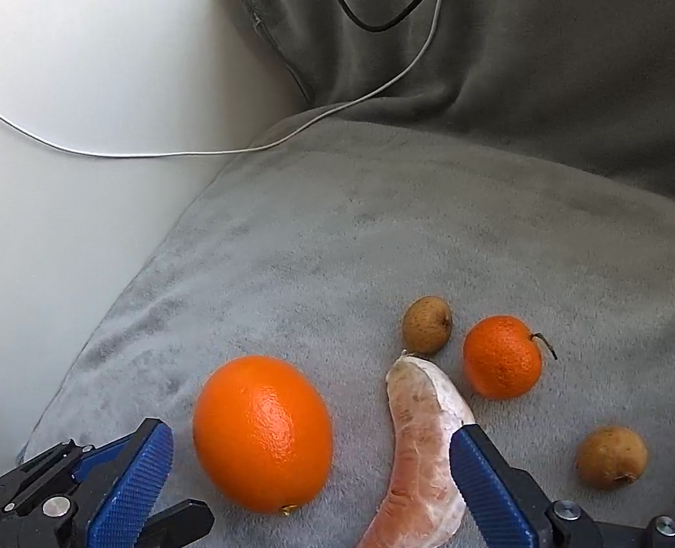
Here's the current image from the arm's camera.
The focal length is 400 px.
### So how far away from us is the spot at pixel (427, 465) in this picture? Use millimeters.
The camera is 139 mm from the spot at pixel (427, 465).

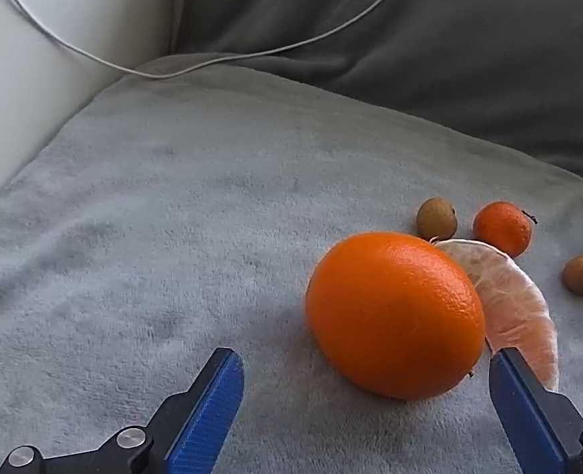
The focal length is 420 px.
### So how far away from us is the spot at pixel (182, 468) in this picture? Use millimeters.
The camera is 73 mm from the spot at pixel (182, 468).

